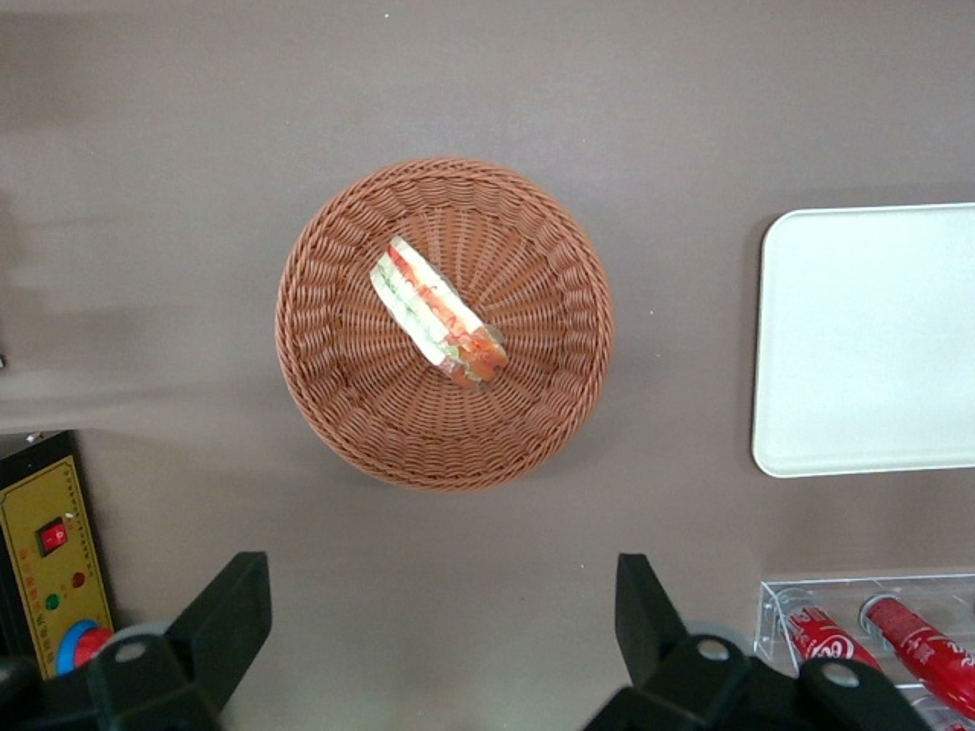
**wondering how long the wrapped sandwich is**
around 14.7 centimetres

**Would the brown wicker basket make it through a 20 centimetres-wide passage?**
no

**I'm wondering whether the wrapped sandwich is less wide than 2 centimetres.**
no

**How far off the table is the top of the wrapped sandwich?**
around 13.0 centimetres

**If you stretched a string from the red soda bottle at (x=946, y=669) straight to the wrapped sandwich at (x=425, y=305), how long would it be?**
around 57.3 centimetres

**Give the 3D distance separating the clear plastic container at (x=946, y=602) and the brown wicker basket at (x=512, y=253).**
around 60.8 centimetres

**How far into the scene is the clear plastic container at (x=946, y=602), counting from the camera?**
around 64.4 centimetres

